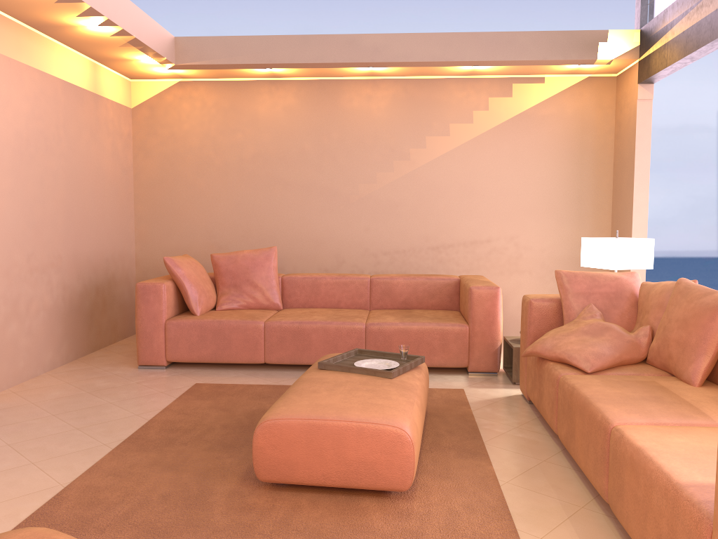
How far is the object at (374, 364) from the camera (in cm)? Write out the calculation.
Opposite edges: (354, 364), (399, 364)
True size ~ 23.9 cm
Size in the image = 399 - 354 = 45 px
Focal length ~ 620 px
Depth = focal length * true size / size in the image = 620 * 23.9 / 45 = 329.3 cm
